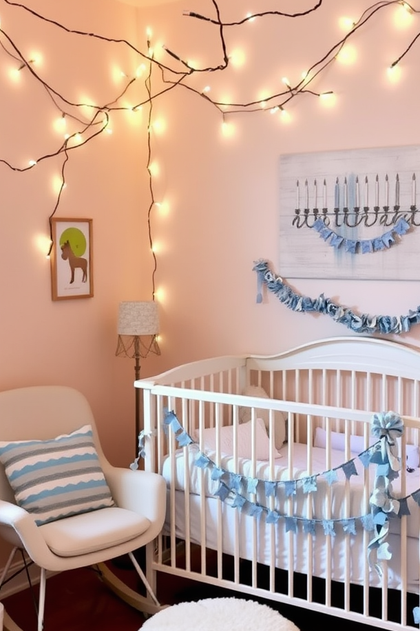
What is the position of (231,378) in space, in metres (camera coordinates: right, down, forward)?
(0.09, 0.28, 3.66)

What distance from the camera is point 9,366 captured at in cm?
341

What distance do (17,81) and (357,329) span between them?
1676 mm

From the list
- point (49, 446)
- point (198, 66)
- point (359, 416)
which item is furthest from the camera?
point (198, 66)

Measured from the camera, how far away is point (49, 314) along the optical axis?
3.57m

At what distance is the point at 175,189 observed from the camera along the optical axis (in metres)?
3.91

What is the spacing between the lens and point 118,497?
324 centimetres

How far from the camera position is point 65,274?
3613 millimetres

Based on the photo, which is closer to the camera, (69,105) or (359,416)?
(359,416)

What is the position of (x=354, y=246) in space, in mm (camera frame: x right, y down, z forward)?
(585, -278, 3357)

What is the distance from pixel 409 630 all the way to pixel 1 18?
2664 millimetres

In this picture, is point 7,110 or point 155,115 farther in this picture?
point 155,115

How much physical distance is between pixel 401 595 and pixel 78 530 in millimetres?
1122

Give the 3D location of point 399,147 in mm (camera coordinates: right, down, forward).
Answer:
(736, -653, 3236)

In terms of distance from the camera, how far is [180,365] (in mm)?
3728

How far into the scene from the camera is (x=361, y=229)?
132 inches

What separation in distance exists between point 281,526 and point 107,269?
152 cm

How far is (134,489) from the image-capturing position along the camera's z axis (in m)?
3.18

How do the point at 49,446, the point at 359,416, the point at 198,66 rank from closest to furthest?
the point at 359,416 < the point at 49,446 < the point at 198,66

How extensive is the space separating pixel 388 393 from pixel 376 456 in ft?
2.52

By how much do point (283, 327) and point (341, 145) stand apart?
2.64 feet

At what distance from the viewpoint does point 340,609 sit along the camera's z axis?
274 cm

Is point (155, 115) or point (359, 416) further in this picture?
point (155, 115)
